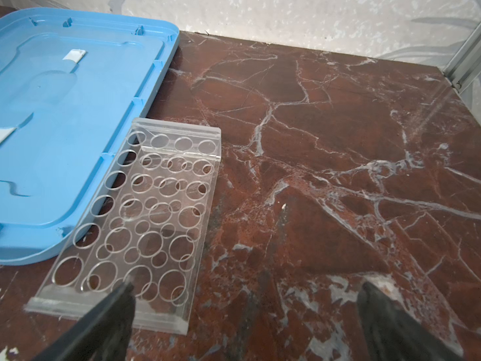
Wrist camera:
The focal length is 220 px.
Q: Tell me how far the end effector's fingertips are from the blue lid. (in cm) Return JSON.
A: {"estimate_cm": 19.8}
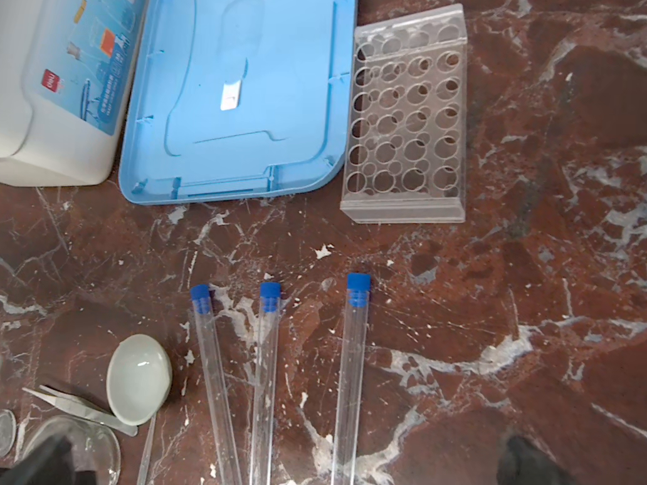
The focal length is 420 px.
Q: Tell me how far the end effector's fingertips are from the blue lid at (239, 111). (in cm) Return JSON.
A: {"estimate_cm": 33.3}
